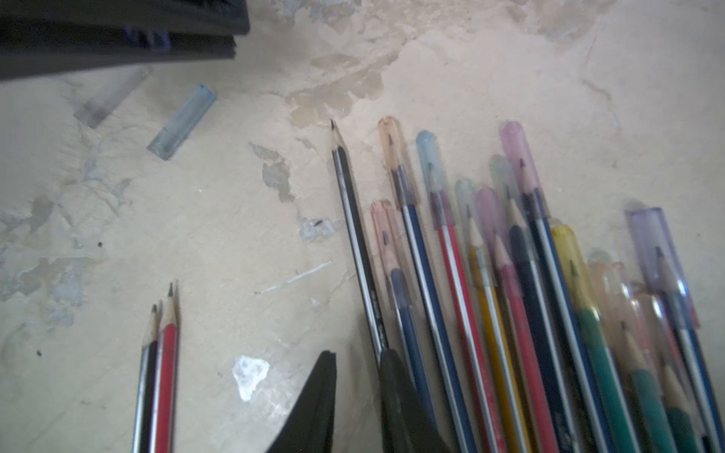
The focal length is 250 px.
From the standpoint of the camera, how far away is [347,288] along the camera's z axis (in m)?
0.123

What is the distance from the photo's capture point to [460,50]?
0.150m

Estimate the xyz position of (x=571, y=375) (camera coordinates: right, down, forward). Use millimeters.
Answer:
(87, 57, 104)

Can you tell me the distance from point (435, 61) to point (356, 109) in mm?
55

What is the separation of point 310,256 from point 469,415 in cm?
9.4

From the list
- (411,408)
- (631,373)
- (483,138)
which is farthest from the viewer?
(483,138)

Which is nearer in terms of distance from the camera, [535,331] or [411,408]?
[411,408]

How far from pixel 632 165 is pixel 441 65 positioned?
0.108m

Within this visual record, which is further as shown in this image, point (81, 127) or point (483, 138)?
point (81, 127)

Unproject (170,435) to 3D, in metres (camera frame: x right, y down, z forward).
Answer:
(-0.084, 0.088, 0.113)

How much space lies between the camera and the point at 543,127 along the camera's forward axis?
5.28 inches

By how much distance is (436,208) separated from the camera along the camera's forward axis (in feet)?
0.406

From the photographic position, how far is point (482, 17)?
0.508 feet

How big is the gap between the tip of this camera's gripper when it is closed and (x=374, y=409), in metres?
0.028

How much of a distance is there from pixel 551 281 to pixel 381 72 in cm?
13.5

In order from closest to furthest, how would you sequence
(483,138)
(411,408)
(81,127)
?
(411,408) → (483,138) → (81,127)

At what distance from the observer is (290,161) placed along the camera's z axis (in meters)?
0.142

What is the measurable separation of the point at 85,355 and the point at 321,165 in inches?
5.81

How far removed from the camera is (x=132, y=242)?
139 millimetres

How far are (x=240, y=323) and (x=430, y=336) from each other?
0.295 ft

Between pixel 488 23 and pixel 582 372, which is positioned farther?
pixel 488 23

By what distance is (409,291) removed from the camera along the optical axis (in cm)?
11.9

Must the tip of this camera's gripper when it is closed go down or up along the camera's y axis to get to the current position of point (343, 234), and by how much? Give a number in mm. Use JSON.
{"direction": "up", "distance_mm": 46}

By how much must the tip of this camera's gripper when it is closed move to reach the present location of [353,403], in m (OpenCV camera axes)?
(-0.003, 0.022, 0.016)

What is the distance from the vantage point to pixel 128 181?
0.487ft

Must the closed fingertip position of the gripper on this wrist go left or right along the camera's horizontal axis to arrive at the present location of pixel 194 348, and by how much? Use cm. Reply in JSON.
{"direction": "left", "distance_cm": 7.9}

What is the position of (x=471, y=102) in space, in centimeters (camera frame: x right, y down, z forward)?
(6.3, -6.3, 14.1)
